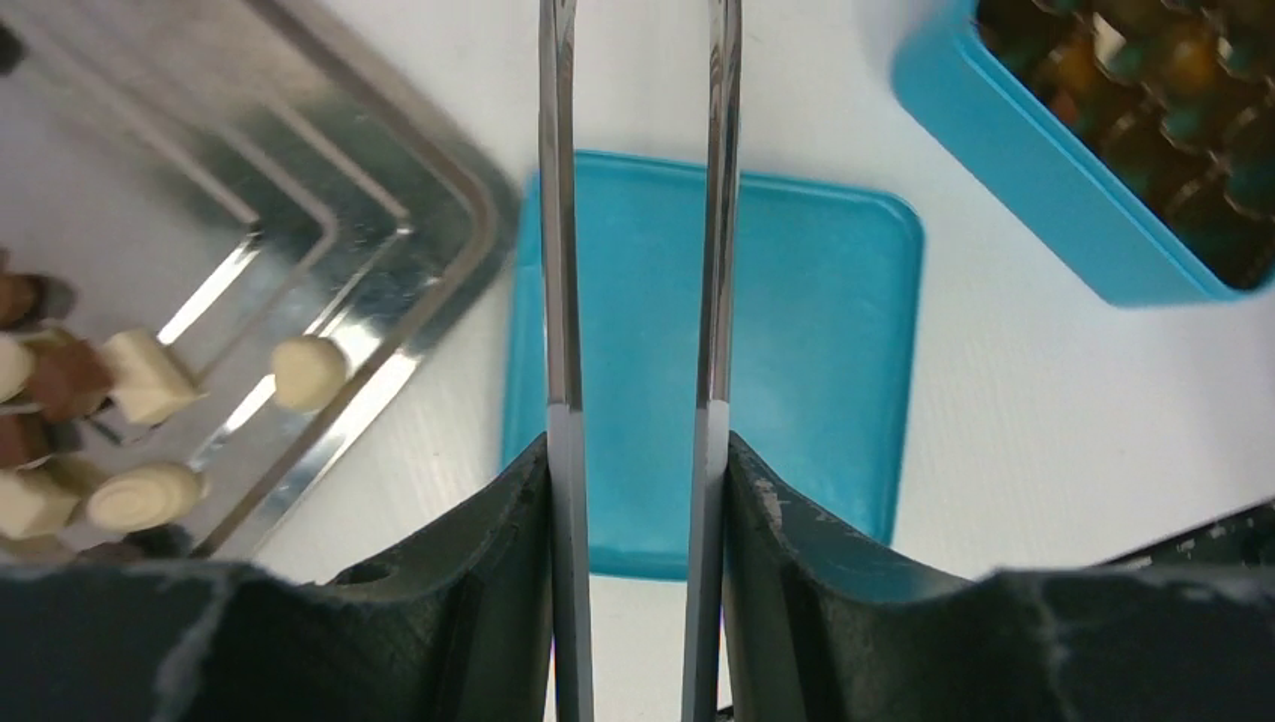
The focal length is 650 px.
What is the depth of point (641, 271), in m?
0.296
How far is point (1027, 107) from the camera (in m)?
0.262
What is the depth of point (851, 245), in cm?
31.0
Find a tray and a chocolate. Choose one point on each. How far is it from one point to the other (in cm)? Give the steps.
Tray: pixel (826, 236), depth ≈ 30.8 cm
Chocolate: pixel (68, 384), depth ≈ 24.3 cm
Gap across the image ≈ 31.1 cm
Depth gap = 30.8 - 24.3 = 6.5 cm
Distance = √(gap across the image² + depth gap²) = √(31.1² + 6.5²) = 31.8 cm
